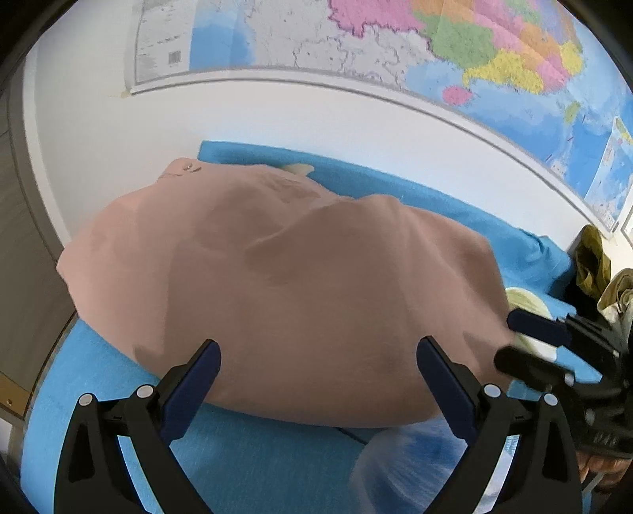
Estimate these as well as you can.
Seen from the camera, the surface at [245, 321] lies at a depth of 13.2 cm.
Seen from the camera, the surface at [446, 446] lies at a depth of 11.9 cm.
Seen from the camera, the surface at [452, 388] lies at a depth of 7.6 cm.
Seen from the camera, the surface at [357, 325] lies at a depth of 12.9 cm.
Seen from the camera, the surface at [124, 373] lies at a depth of 11.7 cm.
